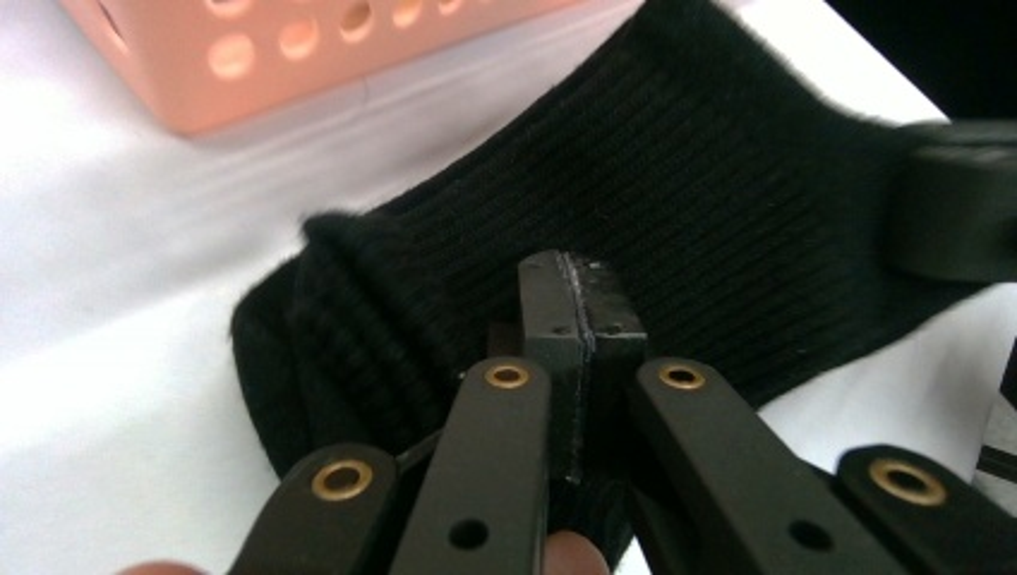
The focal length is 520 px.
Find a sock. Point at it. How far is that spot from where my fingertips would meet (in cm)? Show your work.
Where the fingertips would meet: at (553, 322), depth ≈ 11.4 cm
Sock: at (679, 168), depth ≈ 9.7 cm
Ahead = object depth - fingertip depth = 9.7 - 11.4 = -1.7 cm
Right of the fingertips ≈ 2.2 cm
Down from the fingertips ≈ -3.0 cm
Total distance = √(ahead² + right² + down²) = √((-1.7)² + 2.2² + (-3.0)²) = 4.1 cm
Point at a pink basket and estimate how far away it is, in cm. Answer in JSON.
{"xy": [214, 58], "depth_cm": 9.9}
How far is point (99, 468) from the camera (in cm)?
8.5
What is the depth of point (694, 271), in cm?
9.9
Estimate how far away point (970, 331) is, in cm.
19.5
